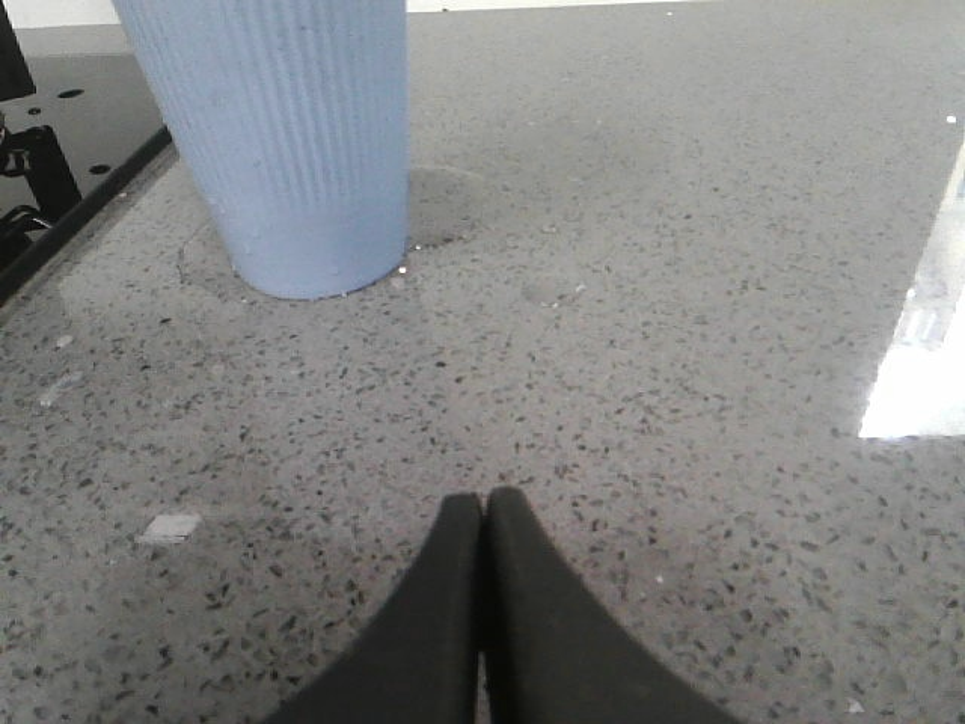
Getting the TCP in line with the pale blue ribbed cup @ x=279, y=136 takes five centimetres to the left and five centimetres up.
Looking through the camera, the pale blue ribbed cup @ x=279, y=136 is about nineteen centimetres away.
